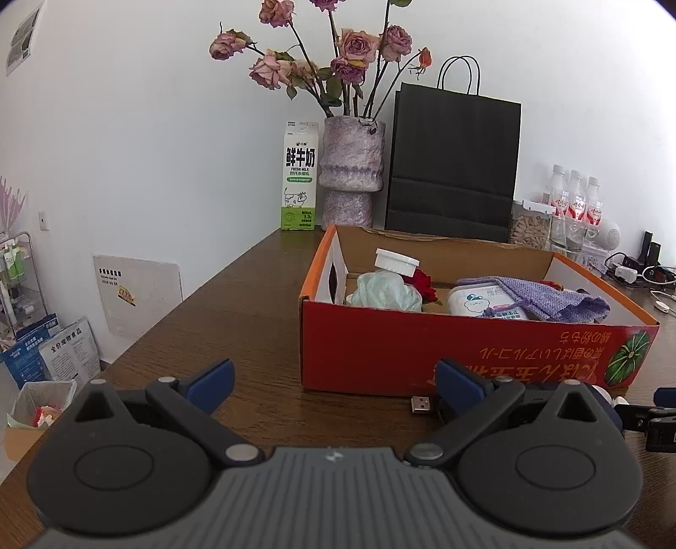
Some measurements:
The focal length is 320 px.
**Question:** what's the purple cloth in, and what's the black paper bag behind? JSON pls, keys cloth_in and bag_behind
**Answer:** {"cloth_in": "red cardboard box", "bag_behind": "red cardboard box"}

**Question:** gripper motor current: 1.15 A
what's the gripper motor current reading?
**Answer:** 1.15 A

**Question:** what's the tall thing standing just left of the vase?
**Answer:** a green and white milk carton

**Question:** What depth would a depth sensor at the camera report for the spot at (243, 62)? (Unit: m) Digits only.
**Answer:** 0.624

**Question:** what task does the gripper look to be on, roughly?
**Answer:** sorting or packing items in a box

